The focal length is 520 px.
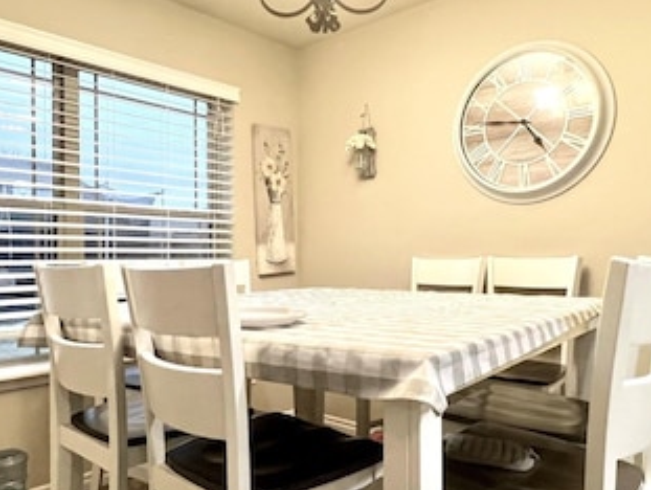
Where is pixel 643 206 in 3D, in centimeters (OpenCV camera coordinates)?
(131, -16, 220)

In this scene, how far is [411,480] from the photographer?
2.63 ft

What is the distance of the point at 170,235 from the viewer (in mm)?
2807

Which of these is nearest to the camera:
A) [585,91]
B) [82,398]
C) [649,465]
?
[649,465]

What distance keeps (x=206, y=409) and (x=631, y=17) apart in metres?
2.33

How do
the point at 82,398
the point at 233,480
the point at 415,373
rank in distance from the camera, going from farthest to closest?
the point at 82,398 > the point at 233,480 > the point at 415,373

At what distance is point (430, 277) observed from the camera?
8.56 ft

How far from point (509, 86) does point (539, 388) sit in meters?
1.43

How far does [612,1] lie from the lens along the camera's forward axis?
7.46 ft

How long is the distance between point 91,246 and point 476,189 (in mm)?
1915

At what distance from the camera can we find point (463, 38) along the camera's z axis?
8.91ft

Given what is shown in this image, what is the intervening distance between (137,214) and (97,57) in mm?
759

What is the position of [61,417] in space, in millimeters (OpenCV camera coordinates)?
(-762, 499, 1478)

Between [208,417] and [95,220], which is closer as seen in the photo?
[208,417]

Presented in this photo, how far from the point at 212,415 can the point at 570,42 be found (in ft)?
7.48

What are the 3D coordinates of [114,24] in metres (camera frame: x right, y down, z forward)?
(-1.03, -1.07, 2.53)

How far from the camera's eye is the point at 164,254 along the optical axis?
109 inches

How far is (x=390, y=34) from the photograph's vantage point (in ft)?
9.90

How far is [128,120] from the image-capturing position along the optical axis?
262 cm

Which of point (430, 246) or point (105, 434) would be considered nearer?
point (105, 434)

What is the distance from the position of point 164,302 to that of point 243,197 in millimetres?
2204

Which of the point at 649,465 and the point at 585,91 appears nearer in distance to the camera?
the point at 649,465

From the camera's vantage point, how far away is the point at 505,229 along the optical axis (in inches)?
101
